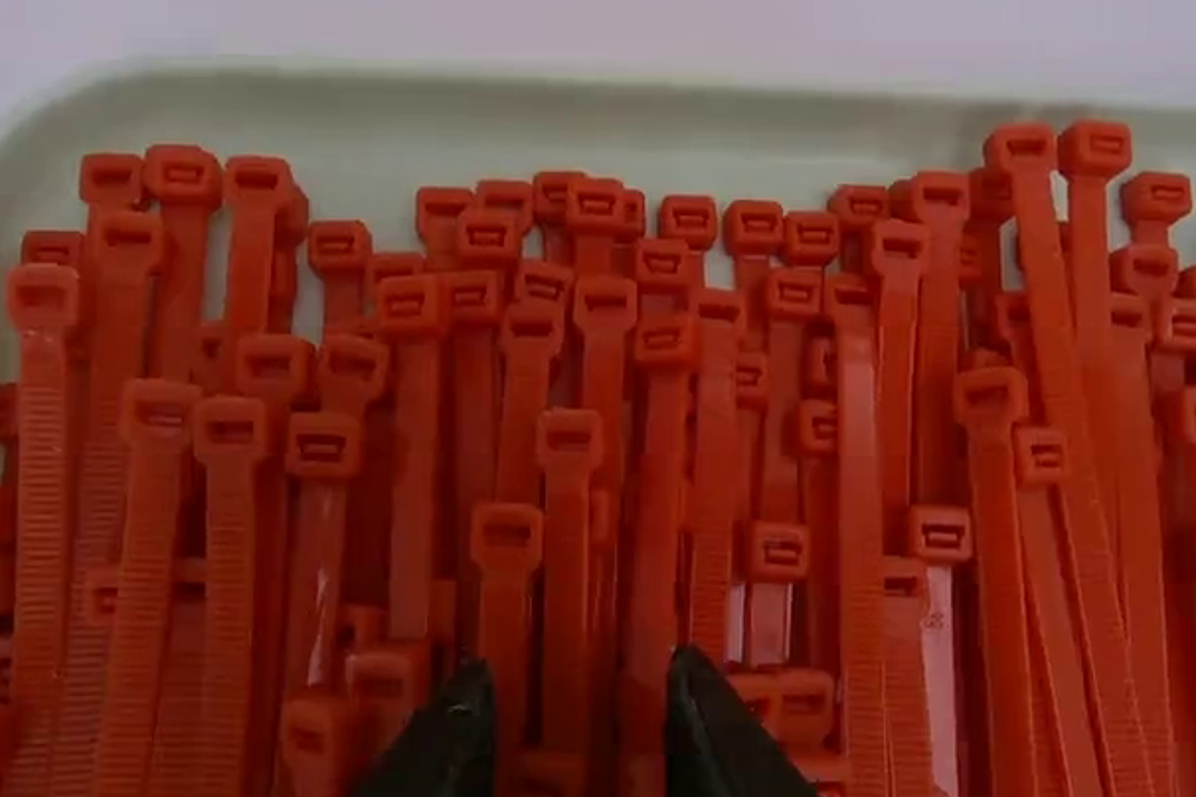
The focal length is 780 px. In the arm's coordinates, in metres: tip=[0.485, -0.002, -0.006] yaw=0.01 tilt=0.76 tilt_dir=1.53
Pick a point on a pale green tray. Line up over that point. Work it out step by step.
Pale green tray: pixel (524, 119)
Spot straight below the gripper: (582, 693)
Offset right in the image ≈ -0.009 m
Offset up in the image ≈ 0.091 m
Image right, in the arm's axes = (cos(yaw), sin(yaw)) = (cos(0.01), sin(0.01)) = (1.000, 0.010)
Image up, in the arm's axes = (-sin(yaw), cos(yaw)) = (-0.010, 1.000)
Move = offset right × image right + offset up × image up = -0.009 × (1.000, 0.010) + 0.091 × (-0.010, 1.000) = (-0.010, 0.091) m
Goal = tip + move = (0.485, -0.002) + (-0.010, 0.091) = (0.475, 0.089) m
Length of the move = √((-0.010)² + 0.091²) = 0.092 m
Already lined up (within 0.02 m)? 0.092 ≥ 0.02, so no
